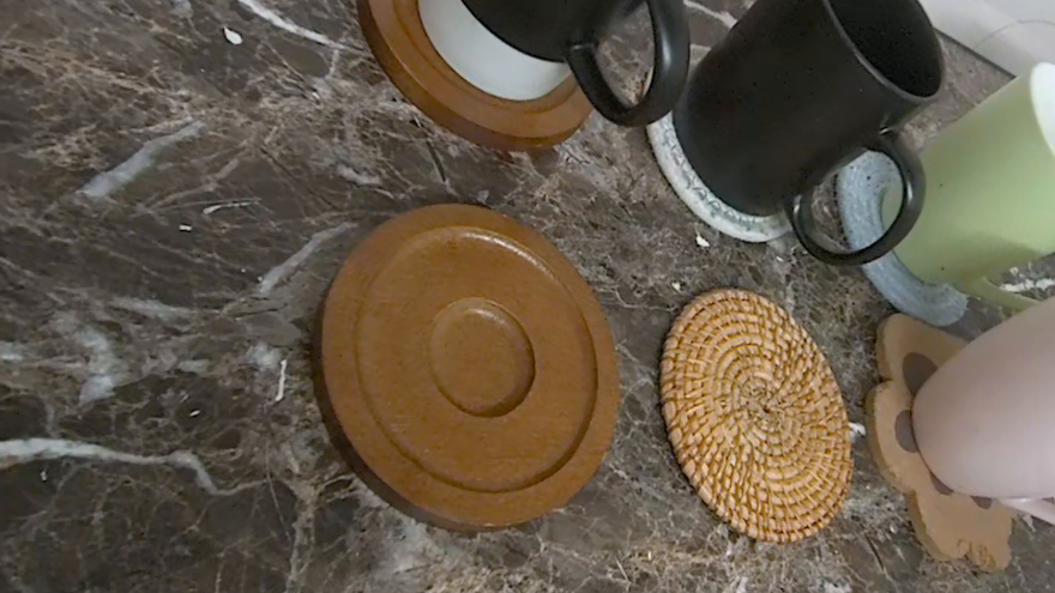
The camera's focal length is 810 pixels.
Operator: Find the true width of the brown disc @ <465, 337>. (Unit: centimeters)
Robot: Best guess: 11 centimeters.
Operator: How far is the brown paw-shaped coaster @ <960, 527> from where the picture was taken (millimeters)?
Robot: It's 396 millimeters away.
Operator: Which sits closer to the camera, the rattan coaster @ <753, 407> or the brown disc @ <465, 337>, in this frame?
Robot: Pretty sure it's the brown disc.
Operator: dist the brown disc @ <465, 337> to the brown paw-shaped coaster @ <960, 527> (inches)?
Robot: It's about 10 inches.
